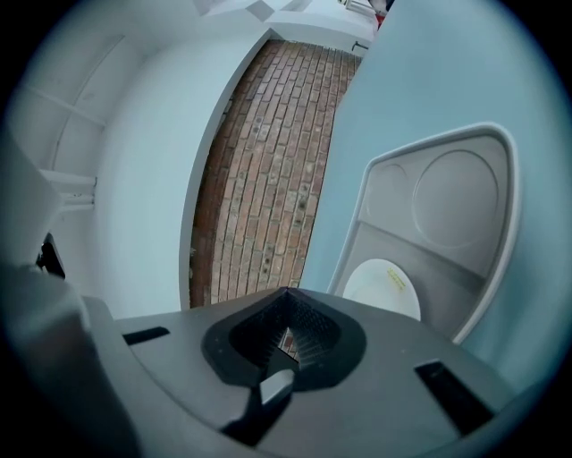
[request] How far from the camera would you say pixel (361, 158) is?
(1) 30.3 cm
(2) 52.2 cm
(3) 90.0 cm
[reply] (1)
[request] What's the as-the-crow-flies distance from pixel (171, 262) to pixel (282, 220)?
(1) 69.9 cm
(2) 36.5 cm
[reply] (1)
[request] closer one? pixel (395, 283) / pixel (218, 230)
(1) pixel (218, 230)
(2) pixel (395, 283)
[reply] (2)
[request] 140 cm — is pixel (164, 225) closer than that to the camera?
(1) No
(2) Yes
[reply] (2)
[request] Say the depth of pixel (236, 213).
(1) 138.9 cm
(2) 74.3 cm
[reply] (2)
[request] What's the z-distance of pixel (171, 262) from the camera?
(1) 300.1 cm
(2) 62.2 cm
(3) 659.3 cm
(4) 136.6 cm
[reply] (2)
